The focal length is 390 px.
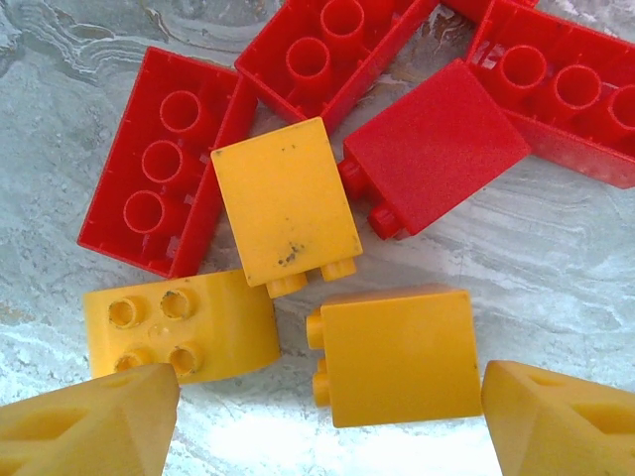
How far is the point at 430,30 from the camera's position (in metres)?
0.135

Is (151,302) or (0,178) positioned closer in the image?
(151,302)

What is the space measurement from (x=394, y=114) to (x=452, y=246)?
51 millimetres

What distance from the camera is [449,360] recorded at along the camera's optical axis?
9.6 cm

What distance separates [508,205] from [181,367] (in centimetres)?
11.5

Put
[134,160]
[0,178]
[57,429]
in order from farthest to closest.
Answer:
[0,178] > [134,160] > [57,429]

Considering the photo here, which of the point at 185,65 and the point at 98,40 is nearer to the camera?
the point at 185,65

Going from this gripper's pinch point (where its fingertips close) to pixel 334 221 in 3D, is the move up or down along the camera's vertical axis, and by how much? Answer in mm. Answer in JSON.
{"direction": "up", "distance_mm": 39}

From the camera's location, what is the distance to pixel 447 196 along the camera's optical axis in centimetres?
10.0

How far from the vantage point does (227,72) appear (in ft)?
0.373

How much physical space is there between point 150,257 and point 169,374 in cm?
4.3

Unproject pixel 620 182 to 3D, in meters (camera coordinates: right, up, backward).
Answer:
(0.091, 0.017, -0.118)

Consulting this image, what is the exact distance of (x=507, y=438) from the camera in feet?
0.266

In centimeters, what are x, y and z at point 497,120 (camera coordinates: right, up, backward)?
(4.5, 3.1, -10.0)

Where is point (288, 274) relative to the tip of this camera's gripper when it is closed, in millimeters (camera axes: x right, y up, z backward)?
(-10, 26, -9)

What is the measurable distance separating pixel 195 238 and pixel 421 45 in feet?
0.330

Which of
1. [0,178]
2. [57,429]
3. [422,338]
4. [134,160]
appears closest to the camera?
[57,429]

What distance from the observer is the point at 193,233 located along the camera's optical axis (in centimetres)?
11.7

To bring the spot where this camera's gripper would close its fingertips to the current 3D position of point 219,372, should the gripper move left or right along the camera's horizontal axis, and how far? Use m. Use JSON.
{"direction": "left", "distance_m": 0.031}

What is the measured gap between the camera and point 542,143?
0.378 feet

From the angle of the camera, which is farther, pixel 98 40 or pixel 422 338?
pixel 98 40

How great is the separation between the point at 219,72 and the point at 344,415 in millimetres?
101

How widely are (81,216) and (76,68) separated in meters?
0.055

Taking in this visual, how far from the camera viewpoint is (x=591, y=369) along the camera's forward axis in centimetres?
12.5

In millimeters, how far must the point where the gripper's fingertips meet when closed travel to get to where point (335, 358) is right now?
8

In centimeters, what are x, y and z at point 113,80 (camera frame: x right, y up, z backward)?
(-7.7, 5.8, -14.2)

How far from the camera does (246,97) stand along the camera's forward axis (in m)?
0.119
